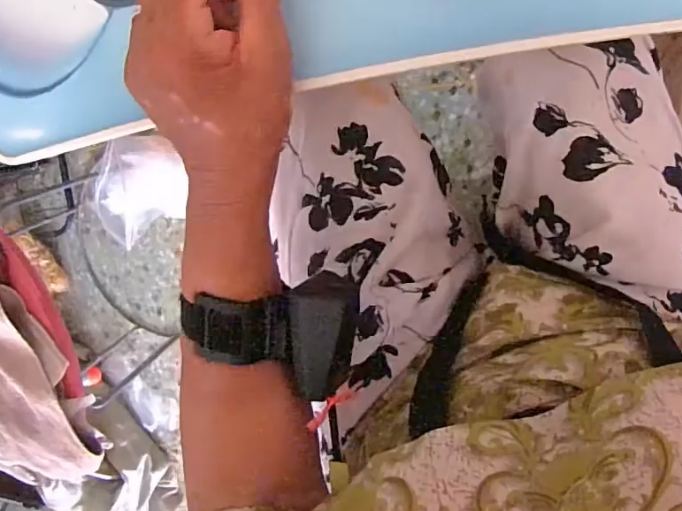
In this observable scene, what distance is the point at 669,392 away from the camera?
0.22 metres

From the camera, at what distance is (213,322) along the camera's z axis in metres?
0.28

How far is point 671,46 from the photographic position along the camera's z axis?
54.9 centimetres

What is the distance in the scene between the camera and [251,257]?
0.28 m

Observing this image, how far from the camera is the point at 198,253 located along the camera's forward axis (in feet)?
0.92

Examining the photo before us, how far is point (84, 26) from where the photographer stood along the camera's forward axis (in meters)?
0.29

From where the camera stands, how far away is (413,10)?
0.25 metres

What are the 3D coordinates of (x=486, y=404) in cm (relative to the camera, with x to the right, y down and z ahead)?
(7.8, 8.7, 29.7)

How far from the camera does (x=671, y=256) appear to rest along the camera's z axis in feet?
1.05

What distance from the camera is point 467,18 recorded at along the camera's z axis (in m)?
0.24
